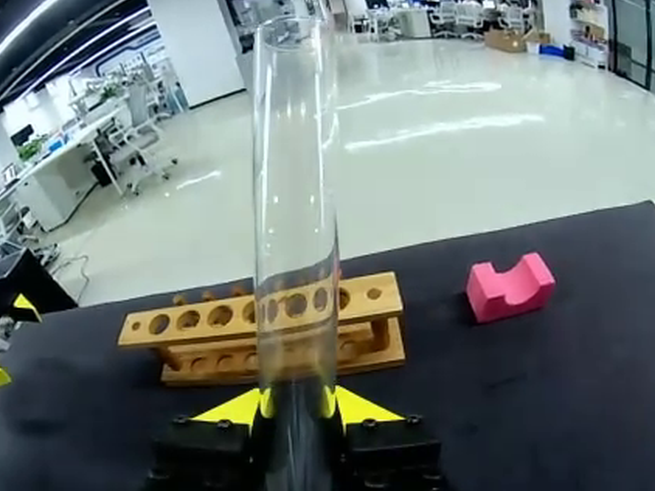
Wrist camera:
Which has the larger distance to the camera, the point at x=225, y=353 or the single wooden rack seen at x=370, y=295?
The point at x=225, y=353
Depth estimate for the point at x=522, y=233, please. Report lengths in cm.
Roughly 35.6cm
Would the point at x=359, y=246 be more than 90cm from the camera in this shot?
Yes
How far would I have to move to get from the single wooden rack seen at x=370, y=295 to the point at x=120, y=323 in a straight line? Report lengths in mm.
Roughly 338mm
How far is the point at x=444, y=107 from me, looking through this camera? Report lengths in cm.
Roughly 285.4cm
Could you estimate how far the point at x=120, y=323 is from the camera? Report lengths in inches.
Roughly 14.3in
